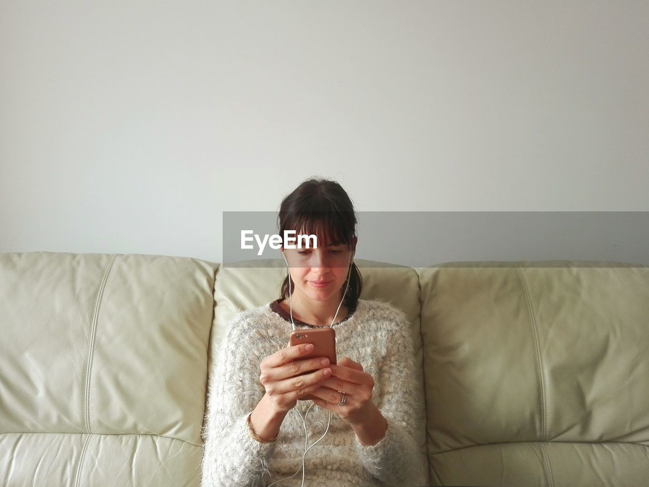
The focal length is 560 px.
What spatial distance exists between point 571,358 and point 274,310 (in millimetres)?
731

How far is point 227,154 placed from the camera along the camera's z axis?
167 centimetres

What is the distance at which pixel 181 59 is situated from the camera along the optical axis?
164 cm

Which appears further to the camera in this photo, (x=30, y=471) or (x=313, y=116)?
(x=313, y=116)

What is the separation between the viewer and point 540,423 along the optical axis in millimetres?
1331

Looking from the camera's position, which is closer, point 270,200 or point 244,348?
point 244,348

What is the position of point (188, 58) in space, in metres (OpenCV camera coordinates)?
(-0.40, -0.55, 1.64)

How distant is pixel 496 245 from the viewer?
1.72 metres

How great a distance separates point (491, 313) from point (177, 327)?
2.58 feet

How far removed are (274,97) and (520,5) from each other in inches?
31.0

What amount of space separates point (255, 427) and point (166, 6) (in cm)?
124

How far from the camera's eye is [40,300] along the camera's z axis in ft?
4.51

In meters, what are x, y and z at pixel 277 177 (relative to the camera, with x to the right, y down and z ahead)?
(-0.14, -0.20, 1.68)

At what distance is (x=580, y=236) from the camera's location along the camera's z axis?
173cm

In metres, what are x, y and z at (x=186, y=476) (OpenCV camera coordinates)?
(-0.32, 0.54, 1.29)

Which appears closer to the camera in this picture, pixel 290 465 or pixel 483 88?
pixel 290 465

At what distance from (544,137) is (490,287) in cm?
56

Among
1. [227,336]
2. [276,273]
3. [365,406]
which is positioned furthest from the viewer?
[276,273]

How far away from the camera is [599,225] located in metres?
1.73

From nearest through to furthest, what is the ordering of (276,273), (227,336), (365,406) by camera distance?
(365,406) → (227,336) → (276,273)

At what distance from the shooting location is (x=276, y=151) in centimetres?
167

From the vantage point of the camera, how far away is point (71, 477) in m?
1.28

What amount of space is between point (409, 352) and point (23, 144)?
1.28 m
